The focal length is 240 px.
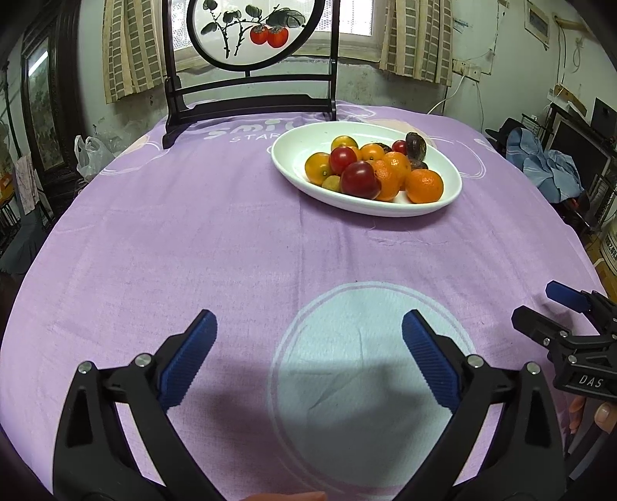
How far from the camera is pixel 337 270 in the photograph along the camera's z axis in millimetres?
193

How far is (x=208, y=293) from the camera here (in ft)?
0.57

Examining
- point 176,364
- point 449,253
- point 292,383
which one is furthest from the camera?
point 449,253

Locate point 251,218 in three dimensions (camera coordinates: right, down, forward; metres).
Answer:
(-0.057, -0.026, 0.233)

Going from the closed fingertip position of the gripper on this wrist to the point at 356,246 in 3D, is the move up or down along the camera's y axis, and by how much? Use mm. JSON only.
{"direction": "up", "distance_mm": 33}

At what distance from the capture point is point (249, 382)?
130mm

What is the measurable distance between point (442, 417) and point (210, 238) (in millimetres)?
244

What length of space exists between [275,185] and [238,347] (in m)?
0.19

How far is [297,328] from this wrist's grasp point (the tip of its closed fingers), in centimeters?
3.7

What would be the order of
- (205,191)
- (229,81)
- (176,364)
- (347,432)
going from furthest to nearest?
(229,81), (205,191), (347,432), (176,364)

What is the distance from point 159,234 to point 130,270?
0.05 meters

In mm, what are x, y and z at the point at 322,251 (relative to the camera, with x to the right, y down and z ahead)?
(13, 6, 205)

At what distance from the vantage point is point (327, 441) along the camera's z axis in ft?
0.34

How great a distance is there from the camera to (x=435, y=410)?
112mm

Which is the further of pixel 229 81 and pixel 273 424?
pixel 229 81

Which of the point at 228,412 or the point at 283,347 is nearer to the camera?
the point at 228,412

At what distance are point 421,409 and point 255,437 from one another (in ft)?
0.35

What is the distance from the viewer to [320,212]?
240mm

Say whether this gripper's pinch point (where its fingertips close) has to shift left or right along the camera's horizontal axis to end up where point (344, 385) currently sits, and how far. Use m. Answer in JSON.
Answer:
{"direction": "right", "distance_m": 0.023}

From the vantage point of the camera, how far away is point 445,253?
8.24 inches

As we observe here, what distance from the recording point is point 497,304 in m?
0.16

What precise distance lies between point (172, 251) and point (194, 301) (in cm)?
6.4

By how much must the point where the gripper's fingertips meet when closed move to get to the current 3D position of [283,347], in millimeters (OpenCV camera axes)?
(-16, 34, 18)

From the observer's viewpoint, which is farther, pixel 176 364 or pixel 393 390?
pixel 393 390

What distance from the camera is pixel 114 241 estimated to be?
0.665 feet

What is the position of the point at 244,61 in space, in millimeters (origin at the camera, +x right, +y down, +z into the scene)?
(-124, -357, 348)

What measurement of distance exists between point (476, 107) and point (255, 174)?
1300 millimetres
